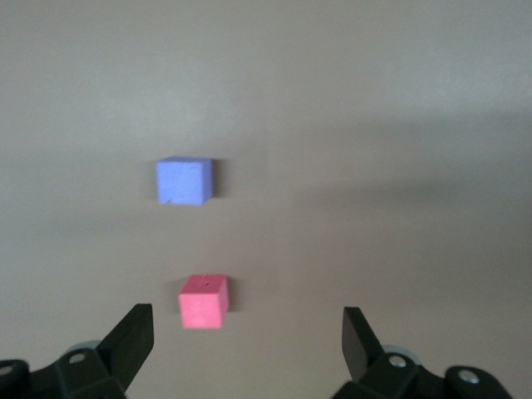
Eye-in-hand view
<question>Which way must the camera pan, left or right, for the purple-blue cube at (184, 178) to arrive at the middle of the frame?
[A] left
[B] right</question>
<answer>[A]</answer>
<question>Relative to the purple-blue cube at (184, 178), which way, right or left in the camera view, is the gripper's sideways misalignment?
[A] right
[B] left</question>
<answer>[A]</answer>
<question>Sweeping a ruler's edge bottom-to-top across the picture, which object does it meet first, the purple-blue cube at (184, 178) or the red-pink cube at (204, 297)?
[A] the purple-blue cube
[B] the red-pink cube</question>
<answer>[B]</answer>
